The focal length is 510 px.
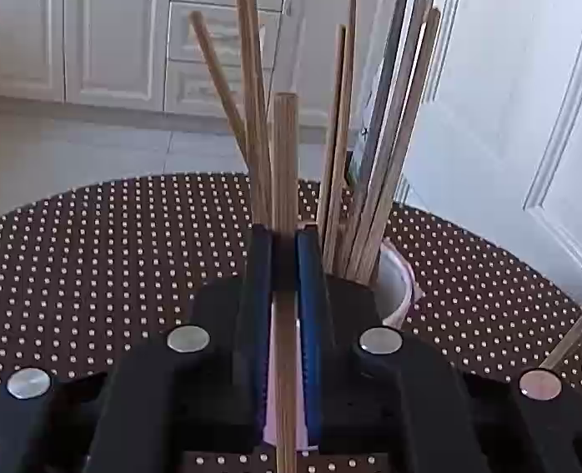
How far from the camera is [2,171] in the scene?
1.533m

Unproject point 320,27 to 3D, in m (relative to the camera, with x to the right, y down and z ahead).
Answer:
(0.106, -0.731, 1.707)

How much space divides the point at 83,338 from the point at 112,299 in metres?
0.040

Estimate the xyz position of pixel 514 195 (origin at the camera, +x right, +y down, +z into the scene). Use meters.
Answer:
(0.286, -0.042, 0.619)

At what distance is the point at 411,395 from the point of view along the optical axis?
0.236ft

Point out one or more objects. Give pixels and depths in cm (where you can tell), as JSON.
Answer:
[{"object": "dotted table", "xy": [48, 265], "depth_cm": 35.4}, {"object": "chopstick", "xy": [286, 432]}]

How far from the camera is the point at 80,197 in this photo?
425mm

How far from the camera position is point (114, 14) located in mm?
1613

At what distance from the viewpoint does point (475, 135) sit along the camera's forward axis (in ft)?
2.319

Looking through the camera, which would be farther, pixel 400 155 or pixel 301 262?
pixel 400 155

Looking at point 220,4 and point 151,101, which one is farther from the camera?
point 151,101

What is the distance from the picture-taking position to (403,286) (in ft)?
0.811

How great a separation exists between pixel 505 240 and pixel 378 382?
0.623 m

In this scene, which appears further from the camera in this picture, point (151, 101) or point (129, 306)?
point (151, 101)

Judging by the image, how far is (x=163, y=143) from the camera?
185.2 cm

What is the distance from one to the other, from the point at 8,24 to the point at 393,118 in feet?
6.079

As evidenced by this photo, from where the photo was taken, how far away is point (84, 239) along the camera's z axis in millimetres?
385
